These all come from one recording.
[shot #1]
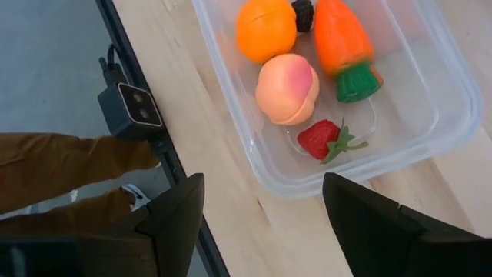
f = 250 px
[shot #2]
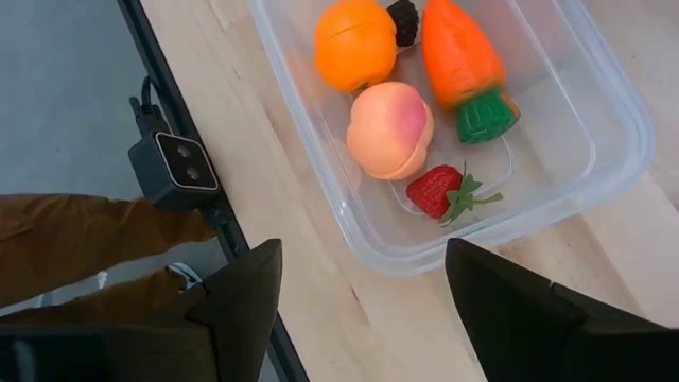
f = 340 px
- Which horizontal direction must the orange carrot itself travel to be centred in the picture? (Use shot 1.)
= left
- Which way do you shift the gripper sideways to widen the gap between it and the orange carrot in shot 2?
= left
